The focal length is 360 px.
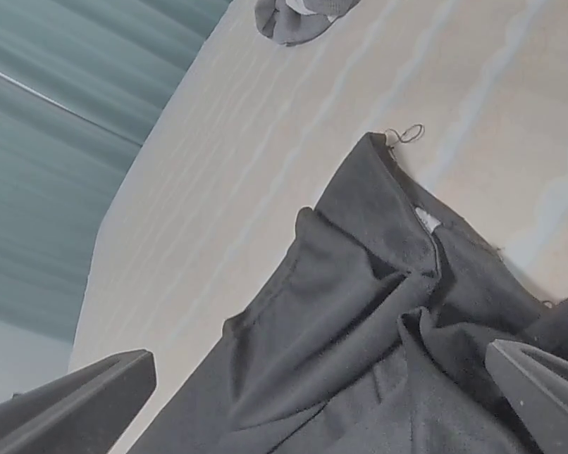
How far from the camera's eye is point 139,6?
1.323 metres

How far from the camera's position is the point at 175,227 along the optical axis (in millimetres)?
564

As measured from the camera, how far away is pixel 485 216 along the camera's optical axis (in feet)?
0.540

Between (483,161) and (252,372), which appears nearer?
(483,161)

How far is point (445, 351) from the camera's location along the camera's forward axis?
134 mm

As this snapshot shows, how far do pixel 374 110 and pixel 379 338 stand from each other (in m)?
0.171

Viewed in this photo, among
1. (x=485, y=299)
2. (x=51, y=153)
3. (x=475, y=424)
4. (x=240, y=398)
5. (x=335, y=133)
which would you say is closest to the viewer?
(x=475, y=424)

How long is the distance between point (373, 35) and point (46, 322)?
8.949 ft

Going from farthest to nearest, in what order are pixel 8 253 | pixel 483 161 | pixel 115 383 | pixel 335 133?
pixel 8 253
pixel 335 133
pixel 483 161
pixel 115 383

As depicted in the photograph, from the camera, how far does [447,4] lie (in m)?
0.229

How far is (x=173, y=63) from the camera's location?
1.514 meters

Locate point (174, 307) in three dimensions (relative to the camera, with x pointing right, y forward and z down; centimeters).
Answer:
(-13.6, 44.9, 10.1)

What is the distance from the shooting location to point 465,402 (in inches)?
4.74

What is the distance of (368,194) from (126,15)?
1.588 m

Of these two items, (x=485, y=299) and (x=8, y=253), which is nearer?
(x=485, y=299)

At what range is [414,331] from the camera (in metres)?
0.150

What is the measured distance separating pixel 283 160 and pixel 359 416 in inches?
9.49

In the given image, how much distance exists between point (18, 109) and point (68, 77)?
0.988 ft

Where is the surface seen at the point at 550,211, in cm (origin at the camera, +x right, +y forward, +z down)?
(11.6, 13.7, -0.4)

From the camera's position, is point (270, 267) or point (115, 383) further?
point (270, 267)

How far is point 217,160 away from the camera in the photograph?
1.698 ft

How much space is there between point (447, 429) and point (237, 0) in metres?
1.249

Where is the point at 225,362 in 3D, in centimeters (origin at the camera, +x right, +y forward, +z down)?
(-4.5, 27.6, 10.4)
